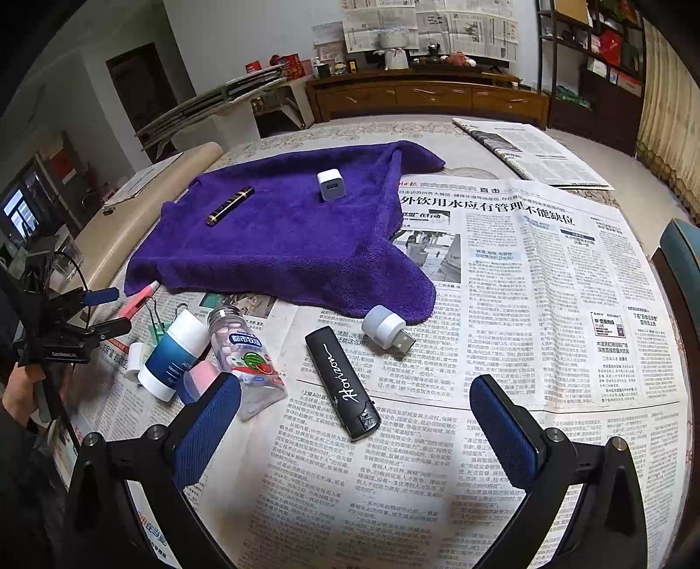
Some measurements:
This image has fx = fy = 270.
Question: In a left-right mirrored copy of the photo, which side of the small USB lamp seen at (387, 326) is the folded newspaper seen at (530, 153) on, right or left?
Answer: left

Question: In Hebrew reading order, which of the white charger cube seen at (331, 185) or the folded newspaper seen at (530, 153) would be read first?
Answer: the folded newspaper

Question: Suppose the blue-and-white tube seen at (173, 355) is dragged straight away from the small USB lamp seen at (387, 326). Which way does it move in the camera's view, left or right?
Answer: left

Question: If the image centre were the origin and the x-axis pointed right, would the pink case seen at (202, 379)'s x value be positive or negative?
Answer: negative

